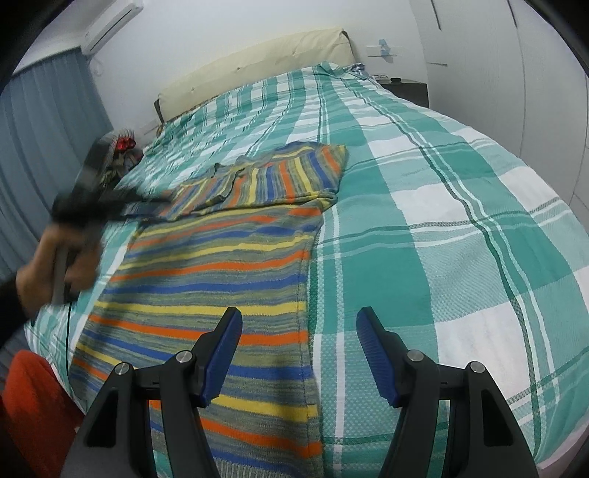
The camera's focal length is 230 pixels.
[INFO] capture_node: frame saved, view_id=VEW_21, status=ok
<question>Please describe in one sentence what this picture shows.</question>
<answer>A multicoloured striped garment lies on a bed with a green and white plaid cover, while a hand at the left holds a blurred dark device and two dark gripper jaws appear in the foreground.</answer>
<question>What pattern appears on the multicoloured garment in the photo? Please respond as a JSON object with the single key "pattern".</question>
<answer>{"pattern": "stripes"}</answer>
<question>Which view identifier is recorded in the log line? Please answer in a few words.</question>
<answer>VEW_21</answer>
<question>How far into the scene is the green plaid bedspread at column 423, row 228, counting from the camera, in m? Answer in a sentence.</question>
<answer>The camera is 0.209 meters from the green plaid bedspread at column 423, row 228.</answer>
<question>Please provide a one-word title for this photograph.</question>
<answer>Bedroom</answer>
